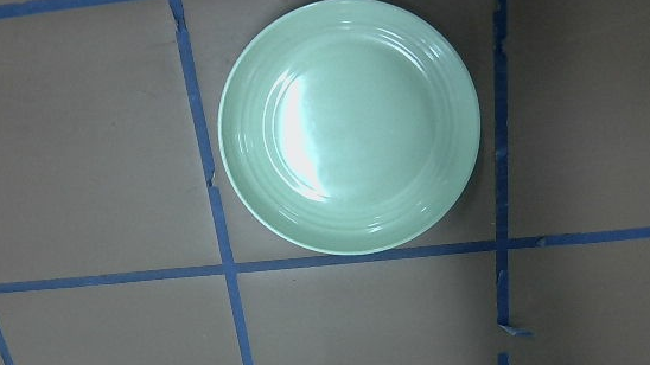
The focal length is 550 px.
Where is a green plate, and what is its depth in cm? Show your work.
Position in the image: (349, 125)
Endpoints: (217, 126), (479, 126)
Span in the image = 479 - 217 = 262 px
True span: about 20.5 cm
Depth = focal length * true span / span in the image = 550 * 20.5 / 262 = 43.0 cm
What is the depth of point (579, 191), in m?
0.452
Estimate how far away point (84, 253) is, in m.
0.497
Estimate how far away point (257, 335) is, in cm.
52.1
